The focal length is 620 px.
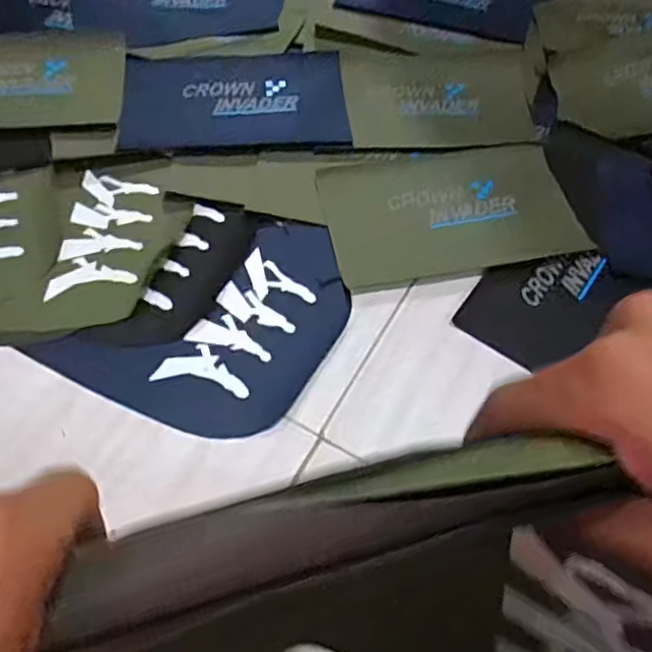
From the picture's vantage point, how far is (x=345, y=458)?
625mm

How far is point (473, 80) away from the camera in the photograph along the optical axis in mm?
936

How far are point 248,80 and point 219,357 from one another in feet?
1.501

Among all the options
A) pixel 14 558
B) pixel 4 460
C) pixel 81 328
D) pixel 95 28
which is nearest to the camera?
pixel 14 558

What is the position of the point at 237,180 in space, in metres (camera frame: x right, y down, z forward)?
(-0.116, -0.191, 0.811)

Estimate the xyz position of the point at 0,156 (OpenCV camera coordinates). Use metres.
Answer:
(-0.433, -0.225, 0.823)

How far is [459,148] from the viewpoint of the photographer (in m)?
0.824

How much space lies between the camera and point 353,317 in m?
0.715

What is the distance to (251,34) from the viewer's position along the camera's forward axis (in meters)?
0.956

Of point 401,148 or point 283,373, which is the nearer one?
point 283,373

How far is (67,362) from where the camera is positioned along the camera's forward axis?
2.189 ft

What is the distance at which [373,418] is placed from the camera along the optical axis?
0.652 m

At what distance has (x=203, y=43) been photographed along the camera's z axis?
943 mm

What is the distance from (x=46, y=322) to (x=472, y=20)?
31.55 inches

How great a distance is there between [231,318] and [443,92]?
1.606 ft

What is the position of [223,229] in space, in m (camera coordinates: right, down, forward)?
(-0.127, -0.121, 0.770)

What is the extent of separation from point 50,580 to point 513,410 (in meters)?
0.141

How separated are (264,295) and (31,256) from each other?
0.283 m

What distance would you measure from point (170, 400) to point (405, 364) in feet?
0.843

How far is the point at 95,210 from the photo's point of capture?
0.779 metres

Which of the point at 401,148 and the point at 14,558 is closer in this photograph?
the point at 14,558

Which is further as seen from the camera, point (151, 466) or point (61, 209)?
point (61, 209)

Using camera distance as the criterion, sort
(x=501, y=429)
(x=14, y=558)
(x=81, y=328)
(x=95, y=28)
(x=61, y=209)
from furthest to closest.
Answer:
(x=95, y=28)
(x=61, y=209)
(x=81, y=328)
(x=501, y=429)
(x=14, y=558)
